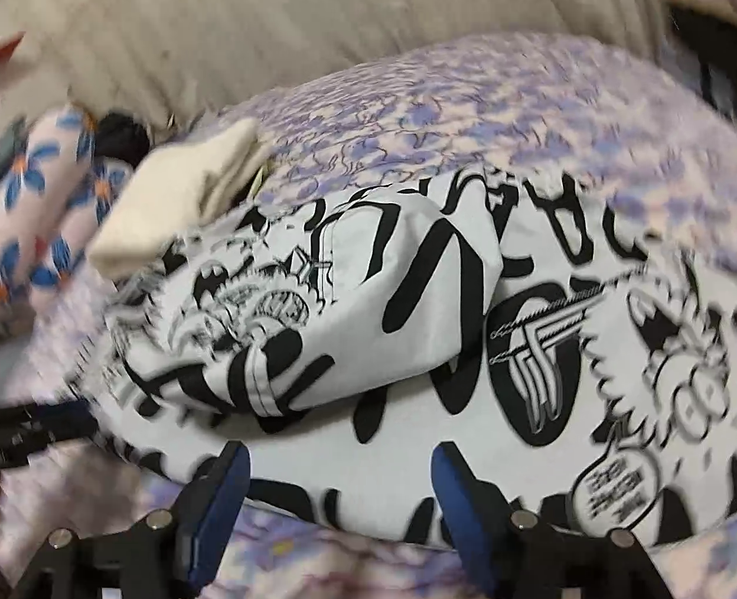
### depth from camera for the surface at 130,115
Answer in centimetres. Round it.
It's roughly 108 centimetres from the lens.

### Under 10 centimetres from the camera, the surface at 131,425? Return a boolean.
false

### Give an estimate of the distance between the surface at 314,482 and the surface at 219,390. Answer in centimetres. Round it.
About 7 centimetres, straight-line.

